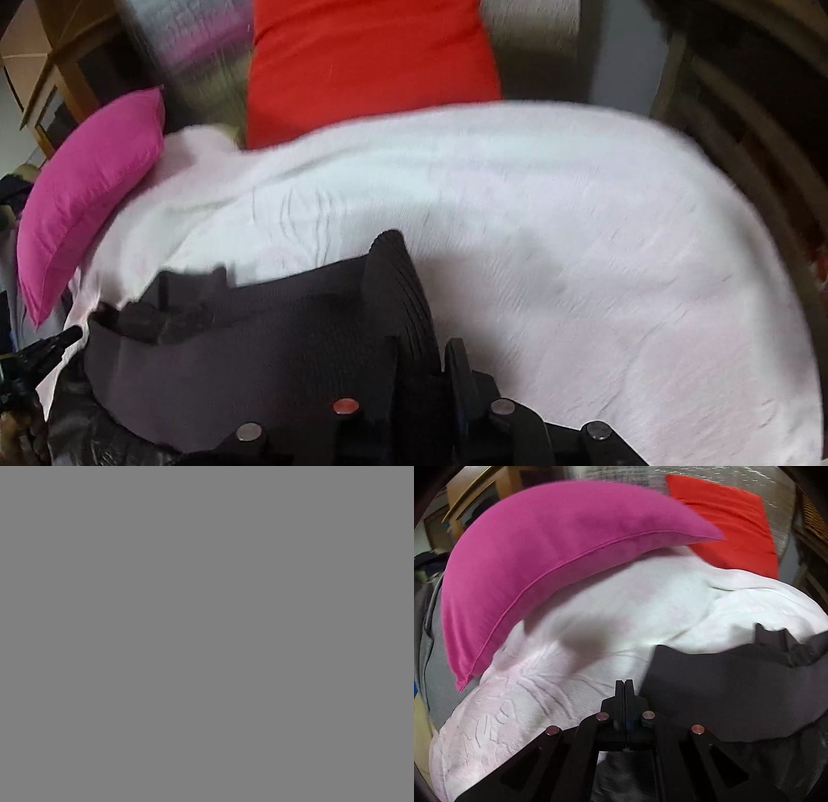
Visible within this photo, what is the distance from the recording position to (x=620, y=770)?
0.096 metres

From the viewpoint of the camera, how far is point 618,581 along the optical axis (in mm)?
208

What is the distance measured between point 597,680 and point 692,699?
0.107 meters

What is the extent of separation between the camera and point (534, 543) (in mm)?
104

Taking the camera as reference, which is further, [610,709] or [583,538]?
[583,538]

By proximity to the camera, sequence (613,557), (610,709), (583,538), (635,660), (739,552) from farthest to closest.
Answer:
(739,552) > (635,660) > (613,557) > (583,538) > (610,709)

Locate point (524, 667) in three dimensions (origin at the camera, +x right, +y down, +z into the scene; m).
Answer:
(-0.146, 0.040, 0.208)

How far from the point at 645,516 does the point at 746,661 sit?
189mm

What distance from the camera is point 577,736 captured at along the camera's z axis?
2.45 inches

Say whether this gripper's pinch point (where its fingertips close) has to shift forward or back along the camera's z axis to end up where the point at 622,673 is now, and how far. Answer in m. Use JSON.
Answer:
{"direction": "forward", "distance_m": 0.052}

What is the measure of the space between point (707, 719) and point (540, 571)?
19.3 centimetres

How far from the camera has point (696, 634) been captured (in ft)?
0.644

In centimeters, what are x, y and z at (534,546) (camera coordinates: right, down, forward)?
(-7.4, -8.2, 10.5)

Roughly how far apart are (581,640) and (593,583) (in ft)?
0.267

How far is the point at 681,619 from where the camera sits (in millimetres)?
209

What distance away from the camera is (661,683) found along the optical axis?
141mm

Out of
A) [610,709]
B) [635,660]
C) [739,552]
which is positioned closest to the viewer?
[610,709]

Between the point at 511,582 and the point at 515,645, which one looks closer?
the point at 511,582

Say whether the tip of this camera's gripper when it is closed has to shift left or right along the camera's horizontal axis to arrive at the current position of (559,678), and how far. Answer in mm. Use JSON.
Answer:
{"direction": "left", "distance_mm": 78}

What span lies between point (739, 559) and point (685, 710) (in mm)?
443

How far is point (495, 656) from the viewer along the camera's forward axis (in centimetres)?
22.4

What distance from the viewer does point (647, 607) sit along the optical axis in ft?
0.687

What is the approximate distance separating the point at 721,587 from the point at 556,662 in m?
0.308

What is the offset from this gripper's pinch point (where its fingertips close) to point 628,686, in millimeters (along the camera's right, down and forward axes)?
(6, -2, -20)

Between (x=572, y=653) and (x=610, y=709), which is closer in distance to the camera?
(x=610, y=709)

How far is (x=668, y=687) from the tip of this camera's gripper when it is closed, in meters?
0.046

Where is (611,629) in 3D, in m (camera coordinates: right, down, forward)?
(-0.012, -0.016, 0.213)
